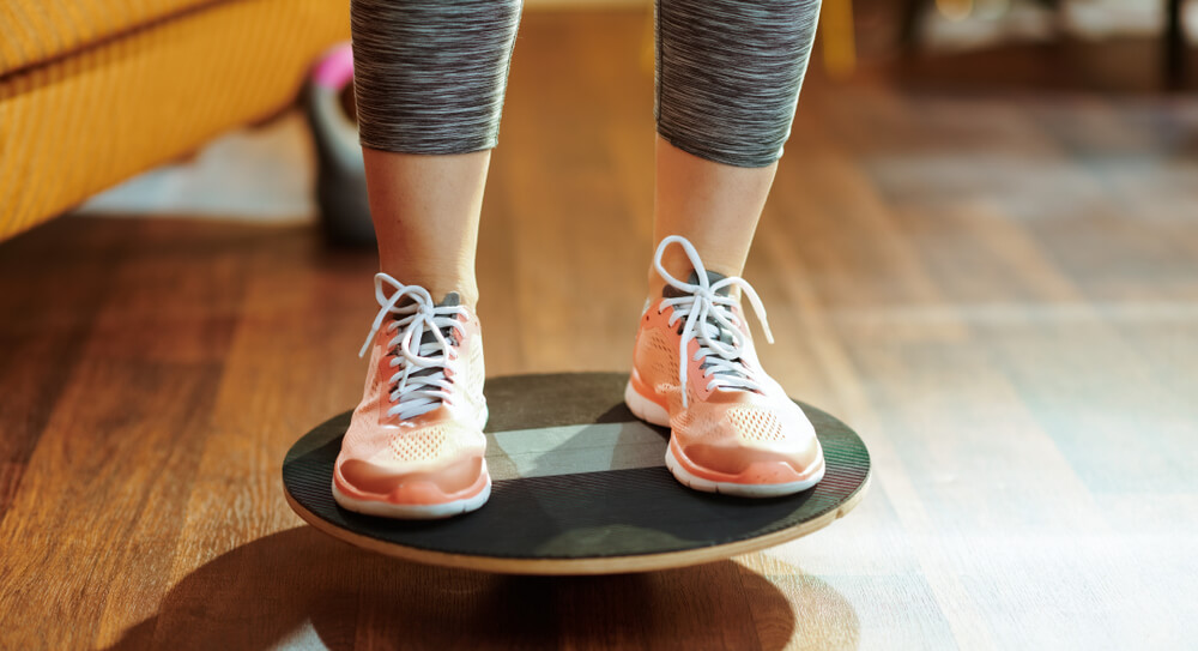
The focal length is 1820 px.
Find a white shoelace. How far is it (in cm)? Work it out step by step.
Location: (702, 325)
Edges: (675, 235), (736, 389)
Size in pixels = √((736 - 675)² + (389 - 235)²) = 166 px
Real size ≈ 11.2 cm
Depth = focal length × real size / size in pixels = 1820 × 11.2 / 166 = 122.8 cm
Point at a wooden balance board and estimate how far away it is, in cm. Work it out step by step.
Location: (580, 488)
Edges: (283, 483), (863, 488)
Size in pixels = √((863 - 283)² + (488 - 483)²) = 580 px
Real size ≈ 37.3 cm
Depth = focal length × real size / size in pixels = 1820 × 37.3 / 580 = 117.0 cm
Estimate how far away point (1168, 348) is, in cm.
161.1
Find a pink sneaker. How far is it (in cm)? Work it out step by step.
Location: (718, 391)
Edges: (653, 259), (770, 496)
Size in pixels = √((770 - 653)² + (496 - 259)²) = 264 px
Real size ≈ 17.6 cm
Depth = focal length × real size / size in pixels = 1820 × 17.6 / 264 = 121.3 cm
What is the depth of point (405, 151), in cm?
119.1
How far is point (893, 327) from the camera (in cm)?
167.5
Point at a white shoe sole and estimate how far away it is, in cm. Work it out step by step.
Location: (701, 483)
Edges: (624, 402), (794, 493)
Size in pixels = √((794 - 624)² + (493 - 402)²) = 193 px
Real size ≈ 13.5 cm
Depth = focal length × real size / size in pixels = 1820 × 13.5 / 193 = 127.3 cm
